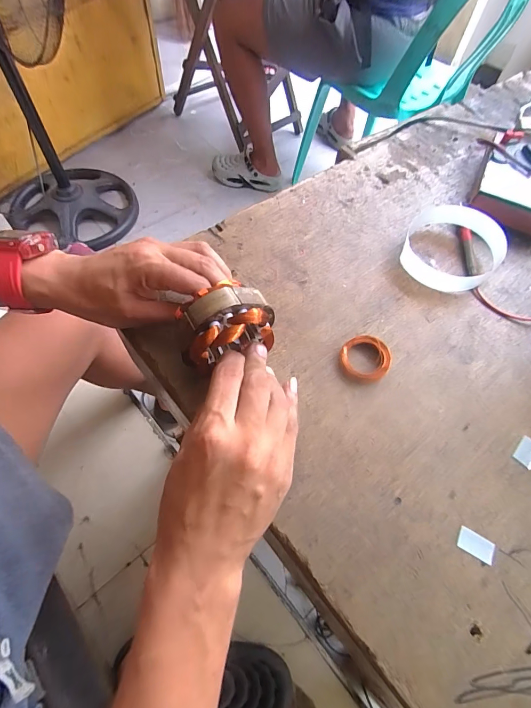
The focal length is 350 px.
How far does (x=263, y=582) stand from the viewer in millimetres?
651

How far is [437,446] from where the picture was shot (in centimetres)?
28.7

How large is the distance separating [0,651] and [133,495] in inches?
16.70

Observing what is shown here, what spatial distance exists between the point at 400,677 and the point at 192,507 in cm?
16.5

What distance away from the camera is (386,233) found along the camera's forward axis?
404 millimetres

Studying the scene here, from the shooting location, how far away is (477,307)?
360 mm

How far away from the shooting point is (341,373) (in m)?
0.315

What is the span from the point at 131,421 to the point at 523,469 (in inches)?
28.44

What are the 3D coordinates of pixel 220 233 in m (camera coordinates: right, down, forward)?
(-0.049, -0.132, 0.391)

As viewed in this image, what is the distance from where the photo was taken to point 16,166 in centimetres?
134.0

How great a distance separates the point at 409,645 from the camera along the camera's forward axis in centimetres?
22.0

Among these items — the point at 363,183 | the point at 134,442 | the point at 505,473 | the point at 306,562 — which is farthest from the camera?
the point at 134,442

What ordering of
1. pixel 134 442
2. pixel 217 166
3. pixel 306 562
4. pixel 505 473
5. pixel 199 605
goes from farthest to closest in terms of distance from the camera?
pixel 217 166
pixel 134 442
pixel 505 473
pixel 306 562
pixel 199 605

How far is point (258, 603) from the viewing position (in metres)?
0.635

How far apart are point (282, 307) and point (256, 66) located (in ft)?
3.771

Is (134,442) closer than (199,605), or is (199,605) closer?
(199,605)

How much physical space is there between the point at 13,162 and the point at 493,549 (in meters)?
1.753

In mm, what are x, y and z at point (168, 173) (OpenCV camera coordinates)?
(-404, -753, 1498)

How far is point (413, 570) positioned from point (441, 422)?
117 millimetres

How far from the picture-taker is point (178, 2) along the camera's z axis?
82.72 inches

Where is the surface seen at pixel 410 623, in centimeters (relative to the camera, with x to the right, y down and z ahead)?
(9.4, 17.5, 22.6)

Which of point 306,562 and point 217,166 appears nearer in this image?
point 306,562

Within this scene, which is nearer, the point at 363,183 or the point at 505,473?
the point at 505,473
